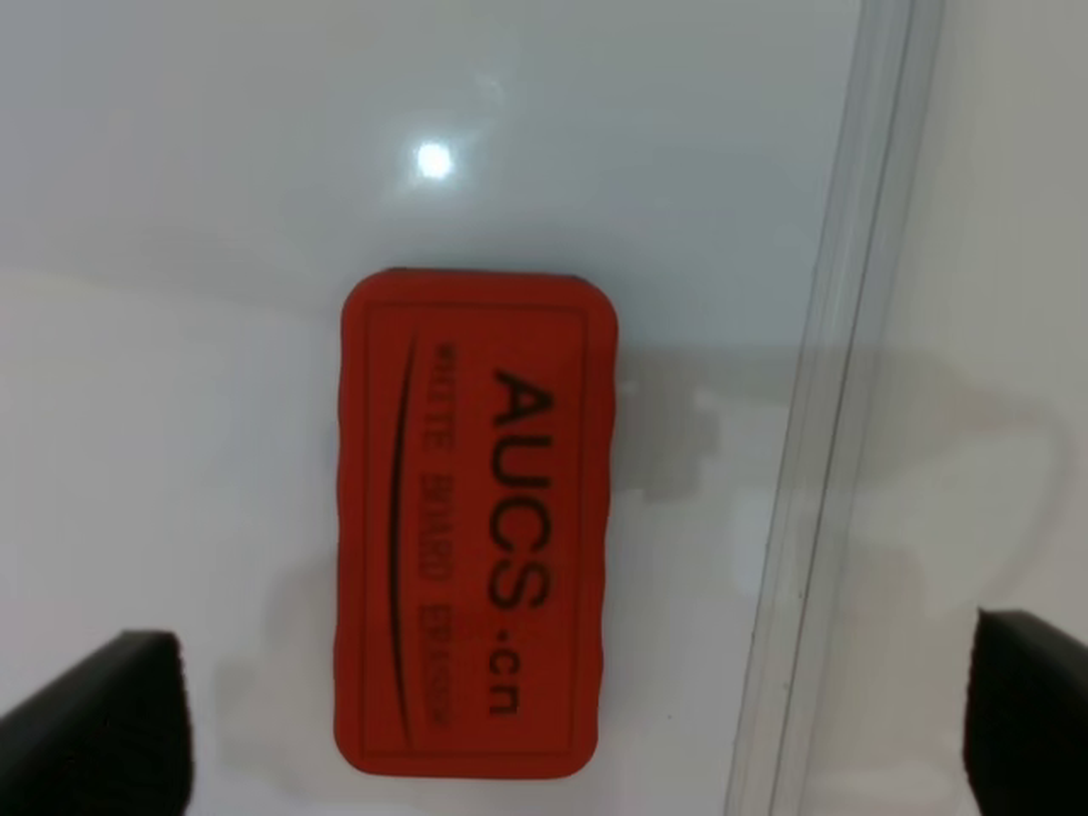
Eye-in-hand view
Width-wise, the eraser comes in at 0.06 m.
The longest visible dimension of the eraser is 0.11 m.
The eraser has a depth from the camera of 0.22 m.
